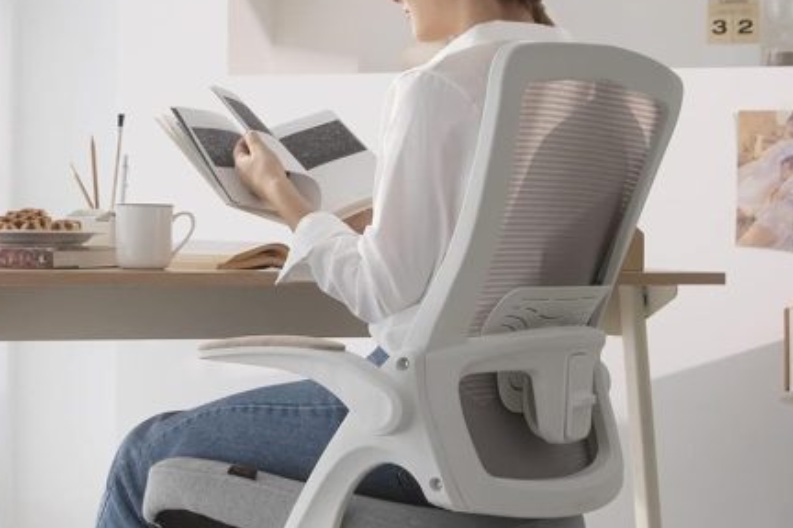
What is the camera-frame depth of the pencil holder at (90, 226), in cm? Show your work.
Edges: (68, 218), (113, 218)
Physical span parallel to the image plane ≈ 6.6 cm
Span in pixels = 113 − 68 = 45 px
Focal length ≈ 1690 px
Depth = focal length × physical span ÷ span in pixels = 1690 × 6.6 ÷ 45 = 247.9 cm
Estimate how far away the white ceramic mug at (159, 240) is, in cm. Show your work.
Edges: (113, 227), (195, 227)
Physical span parallel to the image plane ≈ 11.2 cm
Span in pixels = 195 − 113 = 82 px
Depth = focal length × physical span ÷ span in pixels = 1690 × 11.2 ÷ 82 = 230.8 cm
